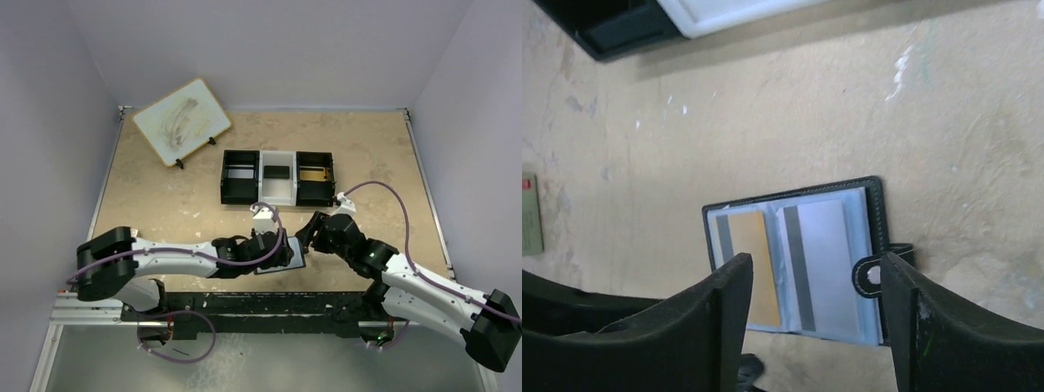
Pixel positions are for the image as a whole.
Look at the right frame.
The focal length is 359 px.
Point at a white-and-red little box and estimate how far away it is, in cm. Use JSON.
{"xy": [529, 214], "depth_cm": 47.9}
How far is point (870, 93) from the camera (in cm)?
20.7
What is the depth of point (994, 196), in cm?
17.9
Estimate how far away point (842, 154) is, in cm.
22.2
